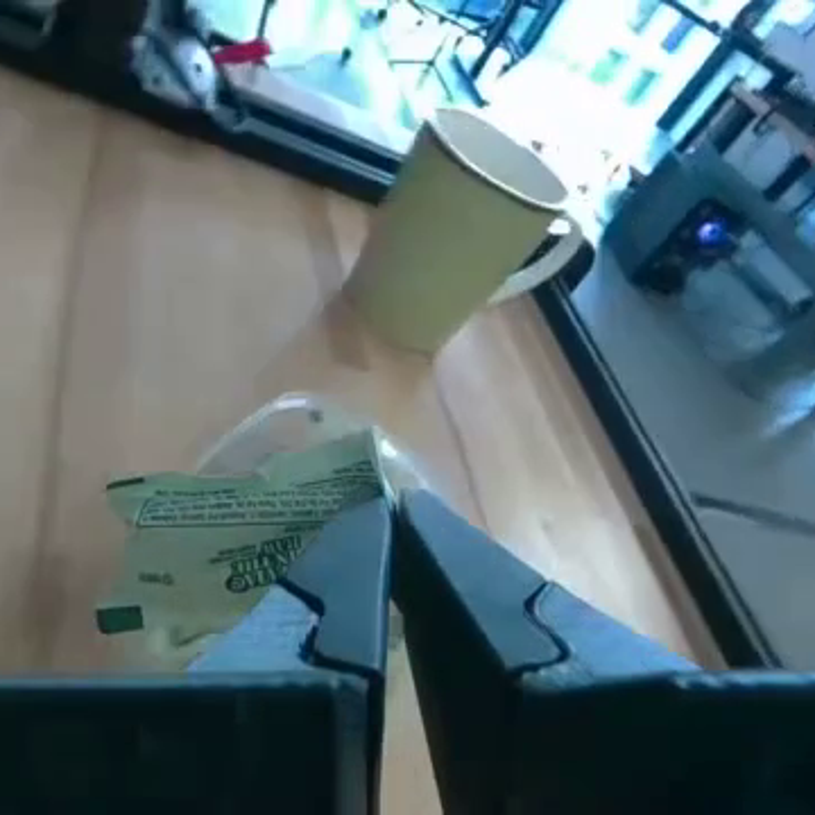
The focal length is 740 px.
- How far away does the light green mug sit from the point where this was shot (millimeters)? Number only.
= 386
